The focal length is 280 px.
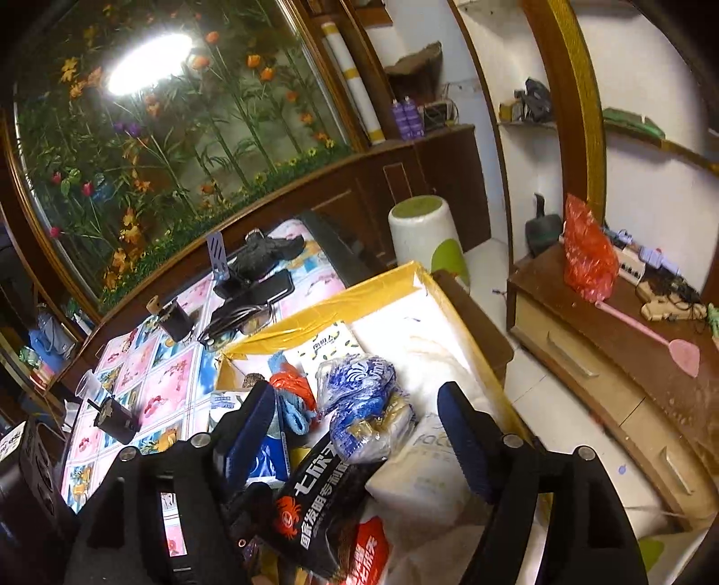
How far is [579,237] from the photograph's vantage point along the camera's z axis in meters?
0.584

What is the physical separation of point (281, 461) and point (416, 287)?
19.1 centimetres

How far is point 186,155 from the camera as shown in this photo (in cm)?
101.6

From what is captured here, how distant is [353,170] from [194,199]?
0.830 m

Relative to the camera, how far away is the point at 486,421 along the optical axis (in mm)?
80

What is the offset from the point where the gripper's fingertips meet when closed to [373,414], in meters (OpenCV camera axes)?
(0.009, 0.018, 0.010)

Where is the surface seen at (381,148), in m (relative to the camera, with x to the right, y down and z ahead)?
(0.137, -0.838, 1.245)

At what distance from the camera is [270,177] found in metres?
1.239

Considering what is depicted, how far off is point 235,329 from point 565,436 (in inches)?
40.24

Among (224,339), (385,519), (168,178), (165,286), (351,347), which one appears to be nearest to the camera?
(385,519)

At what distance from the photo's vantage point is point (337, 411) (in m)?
0.151

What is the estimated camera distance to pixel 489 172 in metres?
1.269

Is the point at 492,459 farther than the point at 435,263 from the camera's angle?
No

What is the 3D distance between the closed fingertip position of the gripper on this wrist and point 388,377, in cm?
3.7

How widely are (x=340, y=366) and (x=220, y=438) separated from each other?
0.373 feet

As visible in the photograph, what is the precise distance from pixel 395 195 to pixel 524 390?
1114 millimetres

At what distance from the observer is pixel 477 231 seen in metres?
1.539

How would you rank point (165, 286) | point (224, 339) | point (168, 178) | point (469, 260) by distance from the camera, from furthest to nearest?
point (469, 260)
point (165, 286)
point (168, 178)
point (224, 339)

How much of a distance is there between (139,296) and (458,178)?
1.845 meters

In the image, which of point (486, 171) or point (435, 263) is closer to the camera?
point (435, 263)

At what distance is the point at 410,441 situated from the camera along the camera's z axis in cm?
13.7

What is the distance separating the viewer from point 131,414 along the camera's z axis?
0.318m

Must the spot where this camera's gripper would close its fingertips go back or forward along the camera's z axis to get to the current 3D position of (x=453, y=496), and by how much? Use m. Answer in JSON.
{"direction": "back", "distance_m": 0.036}

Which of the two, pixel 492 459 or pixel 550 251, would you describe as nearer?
pixel 492 459

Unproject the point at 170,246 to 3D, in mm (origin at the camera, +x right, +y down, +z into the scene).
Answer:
(-975, -340, 1200)

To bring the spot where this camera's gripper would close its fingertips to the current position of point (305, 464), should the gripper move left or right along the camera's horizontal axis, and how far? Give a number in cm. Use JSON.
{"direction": "left", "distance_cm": 3.3}

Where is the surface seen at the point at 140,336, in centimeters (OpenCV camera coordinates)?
(-57.4, 6.9, 57.5)
